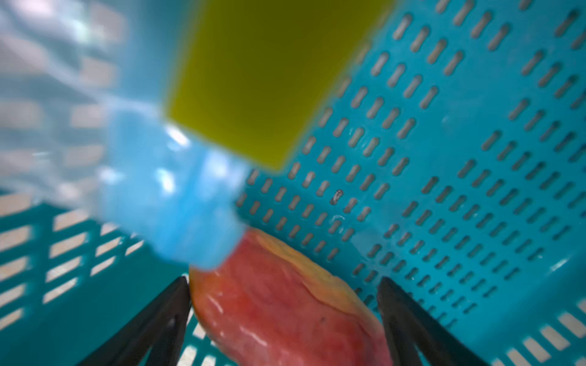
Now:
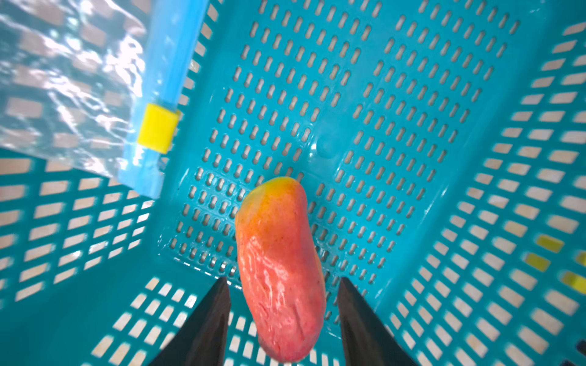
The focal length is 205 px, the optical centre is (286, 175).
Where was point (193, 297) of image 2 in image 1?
hidden
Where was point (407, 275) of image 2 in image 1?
[531, 319]
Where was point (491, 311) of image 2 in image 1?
out of view
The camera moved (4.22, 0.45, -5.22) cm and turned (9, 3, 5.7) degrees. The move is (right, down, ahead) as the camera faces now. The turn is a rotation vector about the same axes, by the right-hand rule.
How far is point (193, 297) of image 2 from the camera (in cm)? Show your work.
Same point in image 1: hidden, so can't triangulate
Depth ≈ 16.4 cm
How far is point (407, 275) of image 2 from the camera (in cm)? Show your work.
Same point in image 1: (531, 319)
Lens distortion: small, but non-square pixels can throw off triangulation
Depth ≈ 16.1 cm
